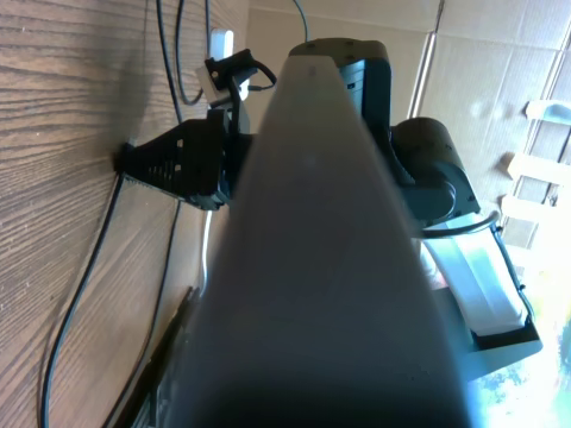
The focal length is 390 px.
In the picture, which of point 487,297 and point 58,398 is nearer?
point 58,398

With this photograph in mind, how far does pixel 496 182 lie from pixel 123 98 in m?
1.017

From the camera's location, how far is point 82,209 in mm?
285

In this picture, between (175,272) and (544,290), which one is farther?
(544,290)

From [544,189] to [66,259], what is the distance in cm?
116.7

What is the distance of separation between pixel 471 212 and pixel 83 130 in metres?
0.293

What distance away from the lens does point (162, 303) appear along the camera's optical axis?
1.717 ft

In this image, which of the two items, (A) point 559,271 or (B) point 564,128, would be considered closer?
(B) point 564,128

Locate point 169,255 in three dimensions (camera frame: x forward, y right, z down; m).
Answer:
(0.522, -0.158, 0.056)

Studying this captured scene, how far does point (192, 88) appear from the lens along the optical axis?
523mm

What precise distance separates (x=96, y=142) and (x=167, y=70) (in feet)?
0.516

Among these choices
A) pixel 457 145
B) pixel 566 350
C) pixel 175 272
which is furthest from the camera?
pixel 566 350

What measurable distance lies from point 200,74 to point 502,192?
0.987 metres

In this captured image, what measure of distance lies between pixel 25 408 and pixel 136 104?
25.4 cm

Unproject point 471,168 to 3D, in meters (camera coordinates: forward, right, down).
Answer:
(1.042, 0.499, -0.123)

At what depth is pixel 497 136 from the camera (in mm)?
1009

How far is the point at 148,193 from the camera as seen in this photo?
0.413m

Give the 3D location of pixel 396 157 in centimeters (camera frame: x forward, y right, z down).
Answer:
(28.2, 8.1, -4.1)

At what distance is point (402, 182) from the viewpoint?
10.81 inches

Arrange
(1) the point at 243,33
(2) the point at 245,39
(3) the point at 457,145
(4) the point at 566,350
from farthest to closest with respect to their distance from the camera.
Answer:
(4) the point at 566,350 > (3) the point at 457,145 > (2) the point at 245,39 > (1) the point at 243,33

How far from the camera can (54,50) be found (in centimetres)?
22.7

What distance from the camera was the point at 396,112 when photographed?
100.2 cm

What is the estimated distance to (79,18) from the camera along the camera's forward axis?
0.246m
